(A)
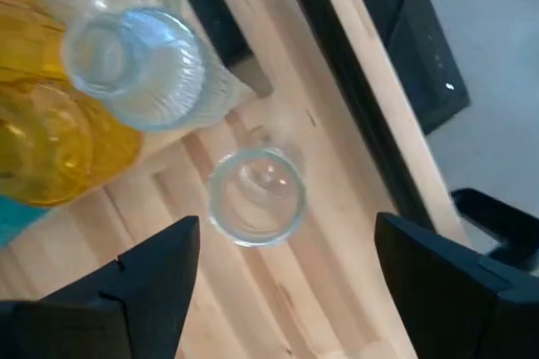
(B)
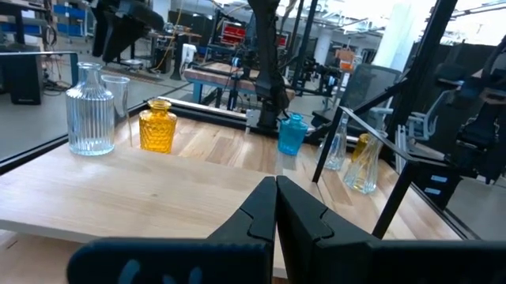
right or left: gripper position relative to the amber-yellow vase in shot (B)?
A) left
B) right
B)
